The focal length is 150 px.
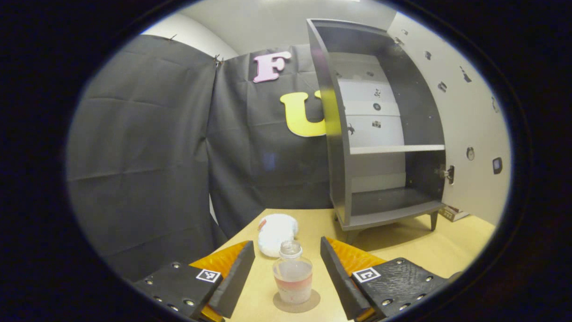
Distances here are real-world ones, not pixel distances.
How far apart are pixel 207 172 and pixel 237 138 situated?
1.014ft

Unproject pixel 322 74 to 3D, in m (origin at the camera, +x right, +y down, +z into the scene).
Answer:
(0.127, -0.349, 0.438)

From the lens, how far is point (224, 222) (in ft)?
2.951

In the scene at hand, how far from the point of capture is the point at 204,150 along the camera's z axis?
0.870 meters

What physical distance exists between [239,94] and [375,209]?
41.06 inches

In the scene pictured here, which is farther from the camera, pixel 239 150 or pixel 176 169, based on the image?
pixel 239 150

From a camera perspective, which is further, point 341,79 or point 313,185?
point 313,185

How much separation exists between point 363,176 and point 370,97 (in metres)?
0.424

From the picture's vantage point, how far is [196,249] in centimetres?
63.1

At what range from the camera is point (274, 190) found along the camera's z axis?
0.839 meters

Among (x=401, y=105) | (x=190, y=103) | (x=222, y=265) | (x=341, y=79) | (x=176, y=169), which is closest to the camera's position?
(x=222, y=265)

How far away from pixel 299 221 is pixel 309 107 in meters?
0.692

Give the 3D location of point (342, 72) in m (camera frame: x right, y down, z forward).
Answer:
(0.279, -0.505, 0.585)

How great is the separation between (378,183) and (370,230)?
0.758ft

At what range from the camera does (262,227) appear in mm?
435

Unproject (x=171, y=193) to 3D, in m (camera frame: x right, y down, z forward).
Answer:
(-0.617, 0.191, 0.615)

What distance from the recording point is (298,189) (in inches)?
31.97

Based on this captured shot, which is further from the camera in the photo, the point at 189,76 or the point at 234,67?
the point at 234,67

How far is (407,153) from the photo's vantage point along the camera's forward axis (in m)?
0.504

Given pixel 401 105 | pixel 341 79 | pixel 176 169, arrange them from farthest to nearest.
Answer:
pixel 176 169 > pixel 341 79 > pixel 401 105

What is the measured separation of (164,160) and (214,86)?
2.480 feet

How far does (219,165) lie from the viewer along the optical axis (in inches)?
35.13

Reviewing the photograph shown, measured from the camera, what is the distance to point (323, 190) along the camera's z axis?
78.4 centimetres
